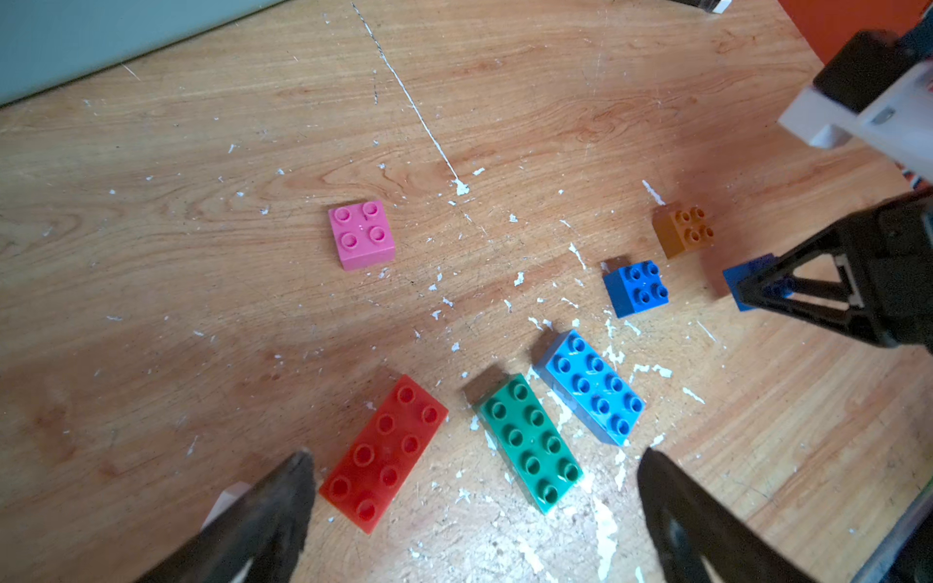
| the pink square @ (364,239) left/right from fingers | Left by 0.06 m. |
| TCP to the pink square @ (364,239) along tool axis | 0.12 m. |
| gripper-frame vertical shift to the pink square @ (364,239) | Up by 0.02 m. |
